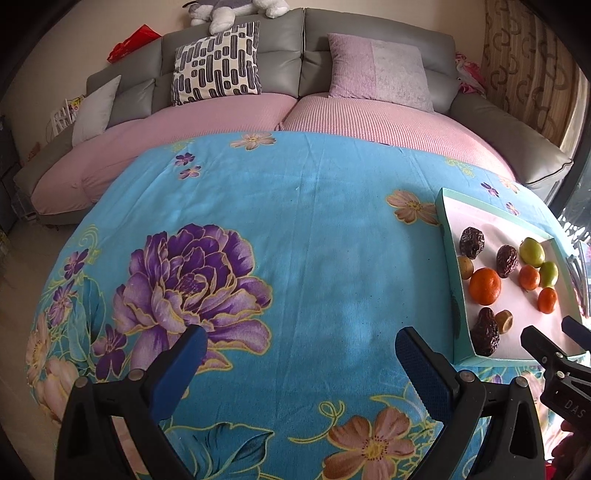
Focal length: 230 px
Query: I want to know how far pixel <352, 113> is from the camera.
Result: 50.3cm.
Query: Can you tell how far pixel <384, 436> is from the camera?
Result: 12.1cm.
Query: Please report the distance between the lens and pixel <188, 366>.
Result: 8.2cm.
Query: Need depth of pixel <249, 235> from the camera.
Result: 24.1cm.
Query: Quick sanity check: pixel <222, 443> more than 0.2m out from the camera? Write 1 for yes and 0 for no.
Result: 0
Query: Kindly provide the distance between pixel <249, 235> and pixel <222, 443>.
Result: 20.2cm.
